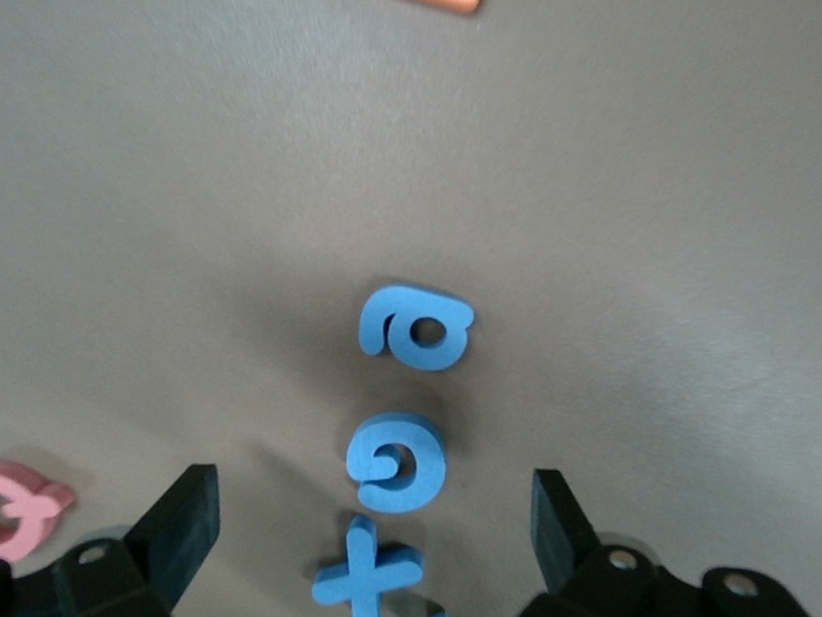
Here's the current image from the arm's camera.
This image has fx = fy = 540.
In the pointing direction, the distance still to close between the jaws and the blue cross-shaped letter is 1.0 centimetres.
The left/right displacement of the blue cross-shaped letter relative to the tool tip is 0.7 centimetres left.
